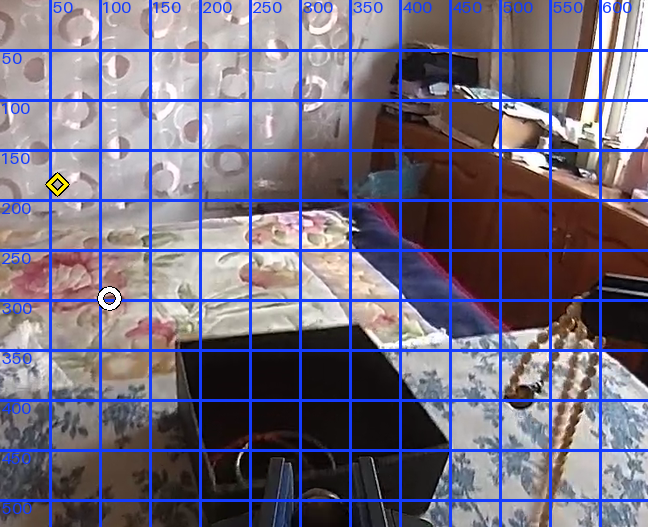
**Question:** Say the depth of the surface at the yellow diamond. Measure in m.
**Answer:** 1.90

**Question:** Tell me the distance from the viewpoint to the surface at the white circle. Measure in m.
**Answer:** 1.04

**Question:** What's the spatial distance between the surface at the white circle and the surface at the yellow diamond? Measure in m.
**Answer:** 1.11

